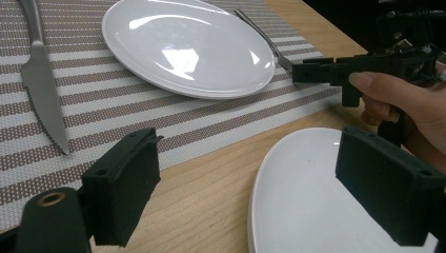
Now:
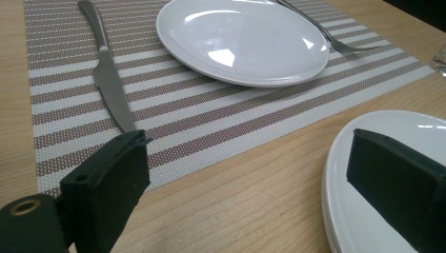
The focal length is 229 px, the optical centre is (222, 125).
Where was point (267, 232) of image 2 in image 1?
[195, 243]
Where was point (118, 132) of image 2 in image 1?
[46, 138]
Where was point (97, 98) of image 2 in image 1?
[23, 99]
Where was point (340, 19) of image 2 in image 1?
[290, 36]
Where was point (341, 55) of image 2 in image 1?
[285, 71]
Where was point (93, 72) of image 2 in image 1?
[21, 69]
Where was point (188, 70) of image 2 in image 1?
[133, 75]
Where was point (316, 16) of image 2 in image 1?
[268, 30]
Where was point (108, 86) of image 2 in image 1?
[38, 87]
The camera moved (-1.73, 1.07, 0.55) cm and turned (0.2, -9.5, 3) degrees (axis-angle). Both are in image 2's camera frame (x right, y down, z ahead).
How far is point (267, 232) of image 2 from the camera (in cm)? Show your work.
In image 1: (195, 243)
Lens distortion: small
With the camera's turn undone = (195, 243) rotated by (-0.2, 9.5, -3) degrees = (239, 244)
Parallax in x = 239 - 267 = -28 px
Pixels from centre = 239 - 222 = 17 px
Depth = (focal length * move right - pixels from centre * move ahead) / parallax = (229 * (-1.73) - 17 * 0.55) / (-28) = (-396.17 - 9.35) / (-28) = -405.52 / (-28) = 14.5 cm
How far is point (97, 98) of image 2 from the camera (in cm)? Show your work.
In image 1: (23, 99)
Lens distortion: small
With the camera's turn undone = (23, 99) rotated by (-0.2, 9.5, -3) degrees = (81, 111)
Parallax in x = 81 - 97 = -16 px
Pixels from centre = 81 - 222 = -141 px
Depth = (focal length * move right - pixels from centre * move ahead) / parallax = (229 * (-1.73) - (-141) * 0.55) / (-16) = (-396.17 - (-77.55)) / (-16) = -318.62 / (-16) = 19.9 cm
